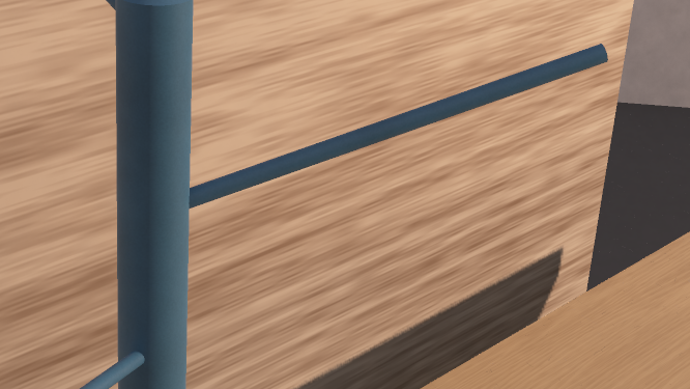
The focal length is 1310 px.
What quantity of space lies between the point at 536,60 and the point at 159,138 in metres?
0.673

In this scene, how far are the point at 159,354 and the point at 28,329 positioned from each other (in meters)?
0.291

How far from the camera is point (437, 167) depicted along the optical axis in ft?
3.373

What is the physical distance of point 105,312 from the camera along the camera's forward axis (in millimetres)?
804

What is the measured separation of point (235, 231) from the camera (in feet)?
2.858

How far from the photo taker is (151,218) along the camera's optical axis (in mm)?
470

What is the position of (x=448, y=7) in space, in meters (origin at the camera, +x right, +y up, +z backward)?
(0.076, 0.138, -0.968)

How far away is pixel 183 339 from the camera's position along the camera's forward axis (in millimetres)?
501

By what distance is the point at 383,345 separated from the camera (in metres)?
1.054

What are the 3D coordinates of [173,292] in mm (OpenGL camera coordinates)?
(-64, -36, -486)

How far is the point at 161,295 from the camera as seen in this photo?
48.4cm

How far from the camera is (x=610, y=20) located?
1.158m

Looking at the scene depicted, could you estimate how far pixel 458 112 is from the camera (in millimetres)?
488

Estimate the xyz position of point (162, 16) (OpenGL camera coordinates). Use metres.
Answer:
(-0.062, 0.060, -0.439)

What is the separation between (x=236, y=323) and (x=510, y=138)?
31.8 cm
